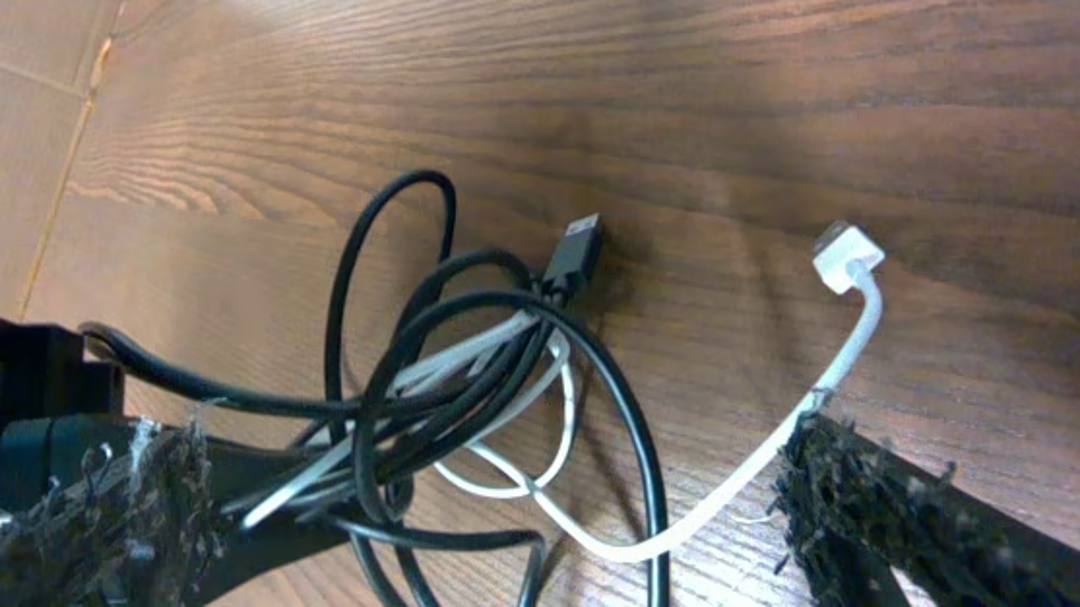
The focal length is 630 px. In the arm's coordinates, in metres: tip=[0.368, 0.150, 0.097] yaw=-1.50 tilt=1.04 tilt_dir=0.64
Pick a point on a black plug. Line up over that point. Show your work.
Black plug: pixel (572, 260)
Where the gripper would land: (744, 495)
Error right in the image ≈ -0.032 m
Error up in the image ≈ 0.067 m
Image right, in the arm's axes = (cos(yaw), sin(yaw)) = (cos(-1.50), sin(-1.50)) = (0.071, -0.997)
Image up, in the arm's axes = (-sin(yaw), cos(yaw)) = (0.997, 0.071)
Move = error right * image right + error up * image up = -0.032 * (0.071, -0.997) + 0.067 * (0.997, 0.071) = (0.065, 0.037) m
New position = tip + move = (0.368, 0.150) + (0.065, 0.037) = (0.433, 0.187) m
Distance to move = sqrt(0.065^2 + 0.037^2) = 0.075 m
Lined up already (within 0.02 m)? 0.075 >= 0.02, so no
